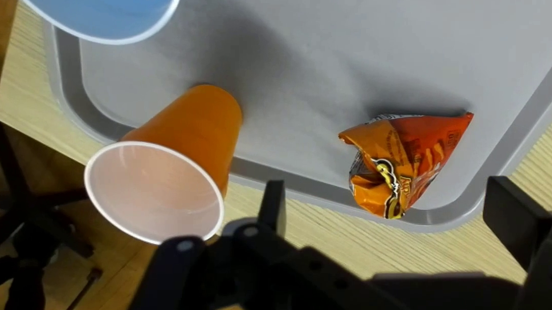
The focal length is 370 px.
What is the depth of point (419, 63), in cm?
30.1
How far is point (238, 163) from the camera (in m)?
0.369
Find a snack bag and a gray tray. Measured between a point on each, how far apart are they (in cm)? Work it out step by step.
Snack bag: pixel (409, 158), depth ≈ 28.4 cm
Gray tray: pixel (383, 27), depth ≈ 28.8 cm
Gap in the image plane ≈ 10.3 cm
Depth gap = 28.8 − 28.4 = 0.4 cm
Straight-line distance = √(gap in the image plane² + depth gap²) = √(10.3² + 0.4²) = 10.3 cm
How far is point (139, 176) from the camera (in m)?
0.283
